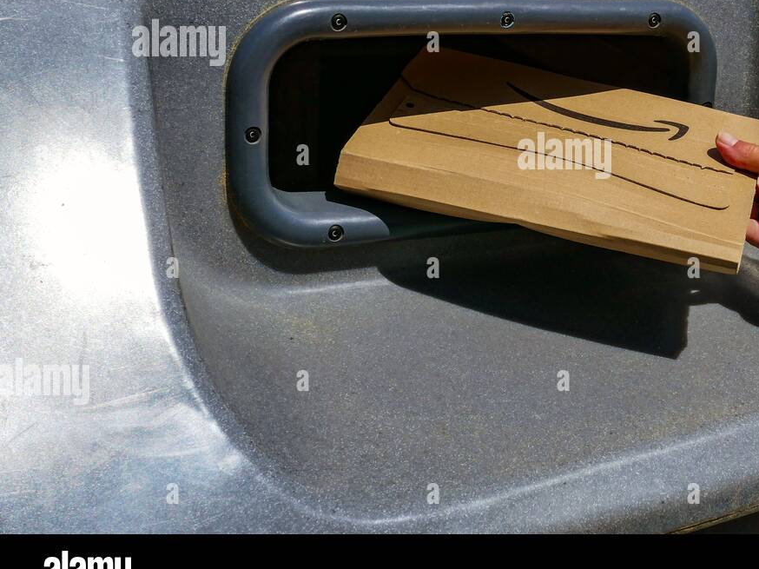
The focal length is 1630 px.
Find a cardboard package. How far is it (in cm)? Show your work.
Pixel: (556, 159)
Edge pixels: (362, 125), (752, 196)
Span in the image = √((752 − 362)² + (196 − 125)²) = 396 px
Physical span ≈ 31.0 cm
Distance from the camera = focal length × physical span / span in the image = 1630 × 31.0 / 396 = 127.6 cm
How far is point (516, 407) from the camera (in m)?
1.173
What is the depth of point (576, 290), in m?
1.346
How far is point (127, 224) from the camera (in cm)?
109.9
